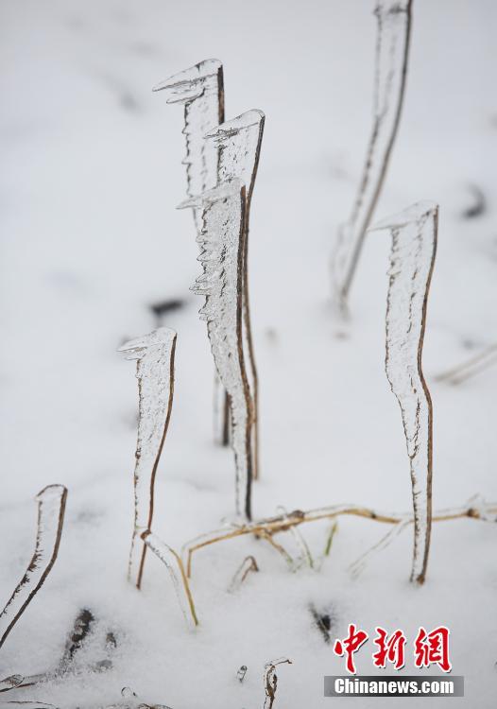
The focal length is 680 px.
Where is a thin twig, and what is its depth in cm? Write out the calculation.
Location: (150, 429)
Opposite edges: (137, 586), (158, 329)
Apparent size = sqrt((158 - 137)^2 + (586 - 329)^2) = 258 px
Actual size ≈ 10.0 cm
Depth = focal length * actual size / apparent size = 680 * 10.0 / 258 = 26.4 cm
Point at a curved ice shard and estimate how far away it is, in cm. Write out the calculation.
Location: (410, 353)
Opposite edges: (410, 208), (419, 582)
Apparent size = sqrt((419 - 410)^2 + (582 - 208)^2) = 374 px
Actual size ≈ 13.5 cm
Depth = focal length * actual size / apparent size = 680 * 13.5 / 374 = 24.5 cm
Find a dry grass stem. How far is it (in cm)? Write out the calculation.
Location: (175, 575)
Opposite edges: (149, 531), (197, 624)
Apparent size = sqrt((197 - 149)^2 + (624 - 531)^2) = 105 px
Actual size ≈ 4.4 cm
Depth = focal length * actual size / apparent size = 680 * 4.4 / 105 = 28.5 cm
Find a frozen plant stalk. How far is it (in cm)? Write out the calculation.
Location: (201, 159)
Opposite edges: (196, 65), (221, 442)
Apparent size = sqrt((221 - 196)^2 + (442 - 65)^2) = 378 px
Actual size ≈ 15.7 cm
Depth = focal length * actual size / apparent size = 680 * 15.7 / 378 = 28.2 cm
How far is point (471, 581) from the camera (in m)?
0.304
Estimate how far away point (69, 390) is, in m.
0.389
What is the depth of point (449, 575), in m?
0.308
